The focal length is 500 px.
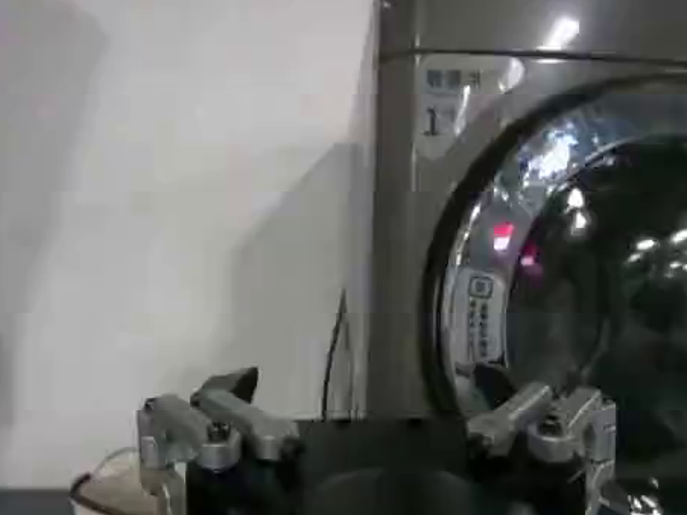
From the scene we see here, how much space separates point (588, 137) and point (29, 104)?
152.0 cm

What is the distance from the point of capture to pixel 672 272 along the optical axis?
622 millimetres

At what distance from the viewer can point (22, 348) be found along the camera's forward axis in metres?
1.397

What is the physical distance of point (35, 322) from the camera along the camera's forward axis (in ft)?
4.610

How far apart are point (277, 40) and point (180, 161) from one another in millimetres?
467

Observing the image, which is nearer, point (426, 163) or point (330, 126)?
point (426, 163)

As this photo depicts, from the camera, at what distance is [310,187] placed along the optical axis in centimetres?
146.0

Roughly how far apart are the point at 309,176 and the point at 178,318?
0.547 meters

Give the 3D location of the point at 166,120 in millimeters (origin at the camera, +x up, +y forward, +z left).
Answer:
(400, 1471, 517)

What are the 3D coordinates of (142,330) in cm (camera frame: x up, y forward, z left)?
(-20.5, 141.1, 56.4)

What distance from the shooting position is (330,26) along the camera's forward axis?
1517 millimetres

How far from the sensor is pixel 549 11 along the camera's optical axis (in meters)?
0.613

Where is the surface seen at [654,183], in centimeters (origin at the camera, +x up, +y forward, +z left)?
(9.3, 61.7, -38.8)

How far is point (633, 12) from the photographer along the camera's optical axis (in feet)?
2.028

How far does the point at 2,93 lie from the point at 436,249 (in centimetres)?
148.7

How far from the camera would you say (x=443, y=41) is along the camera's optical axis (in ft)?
1.990

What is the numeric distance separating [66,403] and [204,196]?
68.7cm

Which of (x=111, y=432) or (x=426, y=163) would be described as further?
(x=111, y=432)

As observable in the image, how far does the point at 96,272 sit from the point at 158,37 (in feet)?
2.358

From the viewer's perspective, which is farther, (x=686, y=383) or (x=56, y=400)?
(x=56, y=400)

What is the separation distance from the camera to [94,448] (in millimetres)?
1374
